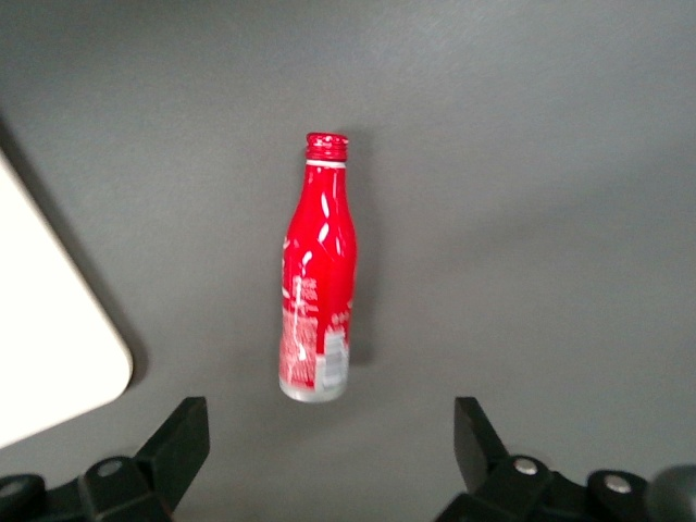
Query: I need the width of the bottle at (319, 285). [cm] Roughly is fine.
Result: 5 cm
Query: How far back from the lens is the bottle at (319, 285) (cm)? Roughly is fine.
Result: 27 cm
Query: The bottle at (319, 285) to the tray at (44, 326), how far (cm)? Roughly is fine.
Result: 24 cm
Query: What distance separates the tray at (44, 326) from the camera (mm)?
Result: 332 mm
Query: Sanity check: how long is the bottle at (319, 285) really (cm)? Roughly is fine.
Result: 18 cm
